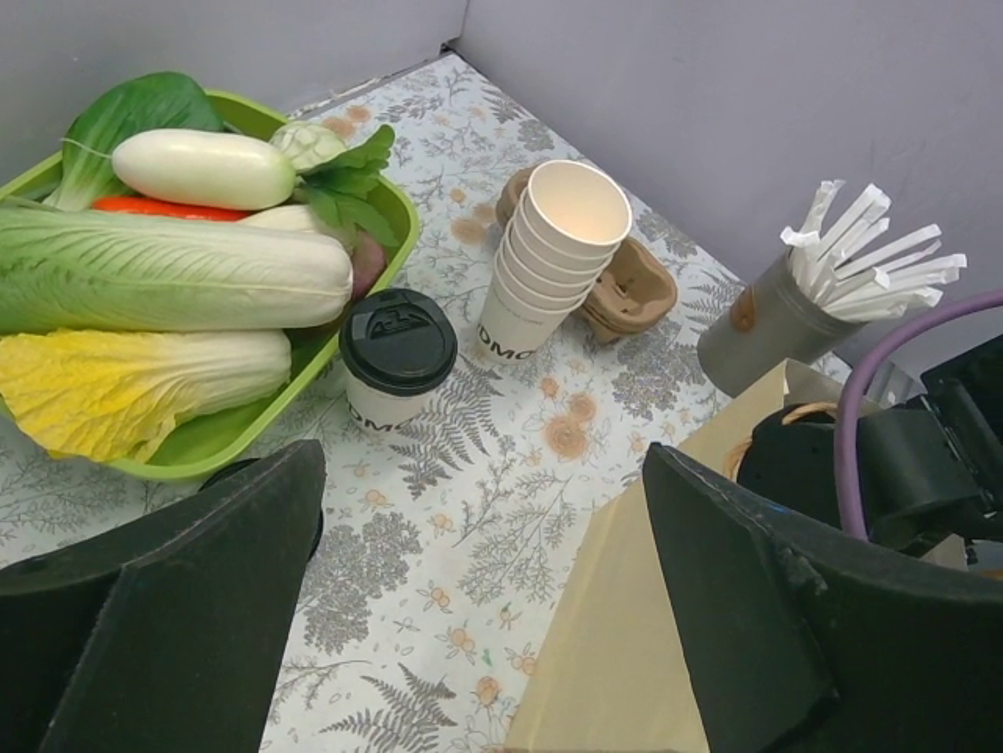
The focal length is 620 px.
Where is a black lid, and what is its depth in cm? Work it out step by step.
Pixel: (398, 338)
Endpoints: (348, 368), (447, 319)
Size in pixels = sqrt((447 - 348)^2 + (368 - 319)^2) = 110 px
True size: about 8.7 cm
Distance from the camera = focal length * true size / size in pixels = 620 * 8.7 / 110 = 49.0 cm
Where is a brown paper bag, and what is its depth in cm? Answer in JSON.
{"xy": [607, 612], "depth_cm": 41.7}
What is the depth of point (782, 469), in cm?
24.2
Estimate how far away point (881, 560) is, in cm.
7.9
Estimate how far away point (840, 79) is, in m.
0.64
